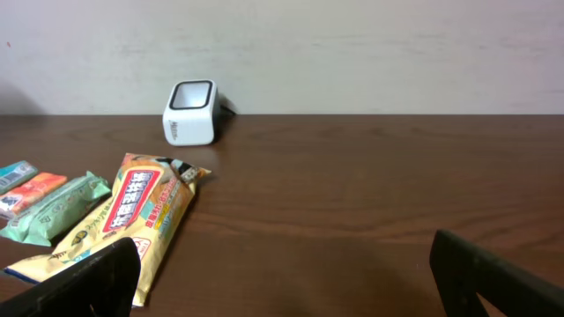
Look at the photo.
- end effector to the small green packet at 48,218 axial: 188 millimeters
- side shift to align with the snack bag at 139,214: Left: 149 millimeters
- depth reading for the snack bag at 139,214: 302 millimeters
- the small green packet at 48,218 horizontal side vs hand: Left
